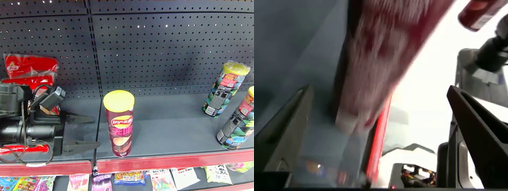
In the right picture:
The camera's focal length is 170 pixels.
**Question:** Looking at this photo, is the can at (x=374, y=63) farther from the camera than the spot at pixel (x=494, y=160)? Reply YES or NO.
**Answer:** YES

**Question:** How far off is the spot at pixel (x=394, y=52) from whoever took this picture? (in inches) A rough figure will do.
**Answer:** 5 in

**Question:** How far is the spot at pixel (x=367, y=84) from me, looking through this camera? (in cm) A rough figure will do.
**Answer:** 14 cm

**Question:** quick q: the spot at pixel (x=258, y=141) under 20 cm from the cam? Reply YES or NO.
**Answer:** YES

